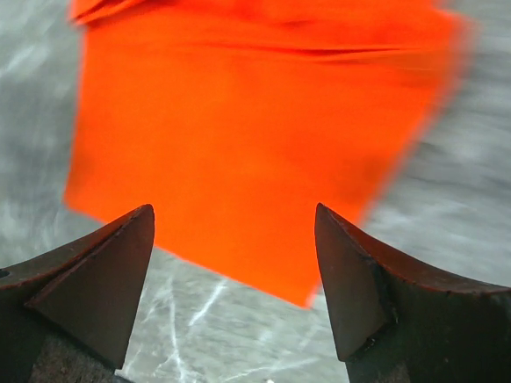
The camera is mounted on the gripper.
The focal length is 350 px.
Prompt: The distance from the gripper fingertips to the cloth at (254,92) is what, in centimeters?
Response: 7.8

